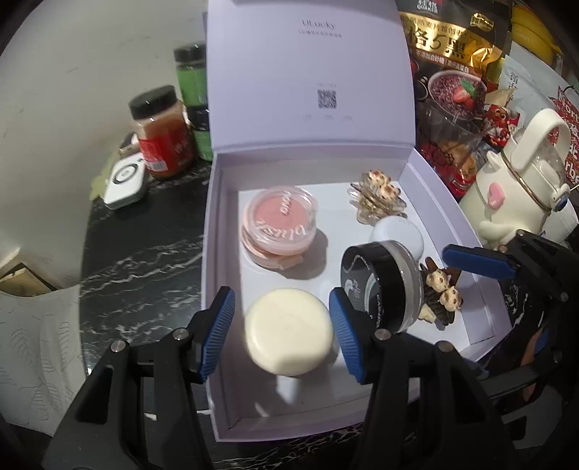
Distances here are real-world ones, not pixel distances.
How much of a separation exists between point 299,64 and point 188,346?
231 mm

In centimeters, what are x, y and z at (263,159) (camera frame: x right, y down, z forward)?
(-1.8, -7.1, 21.1)

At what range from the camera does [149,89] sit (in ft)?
0.850

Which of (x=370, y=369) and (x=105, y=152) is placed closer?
(x=370, y=369)

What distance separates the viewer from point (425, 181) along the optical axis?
0.208 meters

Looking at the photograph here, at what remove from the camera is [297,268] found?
0.189 meters

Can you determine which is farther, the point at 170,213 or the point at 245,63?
the point at 170,213

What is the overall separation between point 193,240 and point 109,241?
0.116 m

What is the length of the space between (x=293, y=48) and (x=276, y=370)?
0.845 ft

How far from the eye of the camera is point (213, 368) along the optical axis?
74 millimetres

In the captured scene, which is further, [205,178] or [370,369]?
[205,178]

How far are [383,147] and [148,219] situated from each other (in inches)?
10.83

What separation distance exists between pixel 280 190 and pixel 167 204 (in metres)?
0.149

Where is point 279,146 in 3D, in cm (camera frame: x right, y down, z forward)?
(-0.3, -8.1, 20.1)

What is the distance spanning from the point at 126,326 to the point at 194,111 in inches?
9.34

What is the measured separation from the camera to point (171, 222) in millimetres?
220

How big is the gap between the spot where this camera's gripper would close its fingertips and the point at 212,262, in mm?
50

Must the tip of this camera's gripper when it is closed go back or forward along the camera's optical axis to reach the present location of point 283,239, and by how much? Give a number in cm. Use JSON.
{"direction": "forward", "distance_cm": 2.0}

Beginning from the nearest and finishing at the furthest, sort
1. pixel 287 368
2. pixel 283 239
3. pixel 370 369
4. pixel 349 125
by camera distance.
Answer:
pixel 370 369
pixel 287 368
pixel 283 239
pixel 349 125

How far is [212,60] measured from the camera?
157 millimetres

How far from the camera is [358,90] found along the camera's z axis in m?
0.183

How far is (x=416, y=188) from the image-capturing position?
22.2cm

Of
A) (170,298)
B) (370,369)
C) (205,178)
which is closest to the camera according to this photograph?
(370,369)

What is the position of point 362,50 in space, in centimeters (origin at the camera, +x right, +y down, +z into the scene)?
(8.3, -18.9, 16.4)

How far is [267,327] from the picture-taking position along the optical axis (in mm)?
112

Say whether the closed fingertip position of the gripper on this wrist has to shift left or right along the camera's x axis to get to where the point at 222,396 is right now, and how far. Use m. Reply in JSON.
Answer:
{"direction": "left", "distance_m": 0.035}

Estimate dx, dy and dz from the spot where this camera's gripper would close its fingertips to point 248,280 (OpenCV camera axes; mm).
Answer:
(-29, 6, 51)
